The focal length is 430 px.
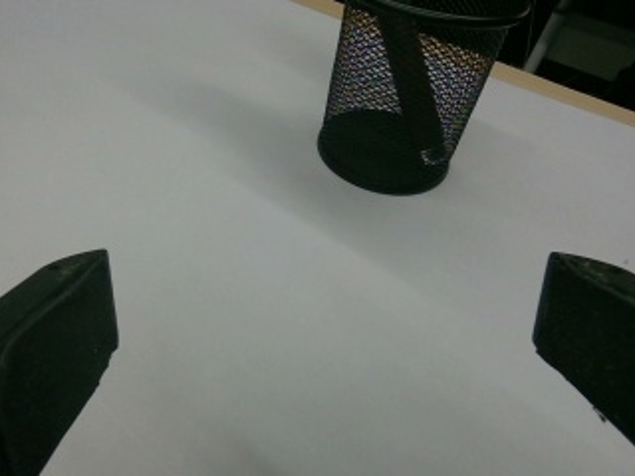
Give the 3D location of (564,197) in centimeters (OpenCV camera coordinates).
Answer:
(15.3, -2.5, 27.9)

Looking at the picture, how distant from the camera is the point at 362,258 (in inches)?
8.56

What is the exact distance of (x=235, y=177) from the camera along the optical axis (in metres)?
0.245

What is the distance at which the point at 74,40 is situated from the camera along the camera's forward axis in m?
0.327

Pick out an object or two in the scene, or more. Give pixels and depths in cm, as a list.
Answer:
- cup [405, 98]: 21.2 cm

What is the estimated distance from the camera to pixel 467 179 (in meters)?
0.277

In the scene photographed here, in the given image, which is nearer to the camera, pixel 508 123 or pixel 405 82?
pixel 405 82

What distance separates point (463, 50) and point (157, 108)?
0.624 feet

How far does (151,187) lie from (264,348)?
0.113m

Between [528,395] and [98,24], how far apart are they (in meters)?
0.403

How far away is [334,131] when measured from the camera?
250 millimetres

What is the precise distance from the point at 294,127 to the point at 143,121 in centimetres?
9.8

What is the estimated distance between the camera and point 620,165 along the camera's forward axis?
312 millimetres

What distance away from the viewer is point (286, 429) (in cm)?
15.5

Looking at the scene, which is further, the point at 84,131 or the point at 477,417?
the point at 84,131

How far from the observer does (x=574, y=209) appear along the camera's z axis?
27.2 cm

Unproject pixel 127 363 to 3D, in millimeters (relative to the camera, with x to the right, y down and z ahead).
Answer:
(-73, 48, 160)

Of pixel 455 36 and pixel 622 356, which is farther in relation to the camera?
pixel 455 36
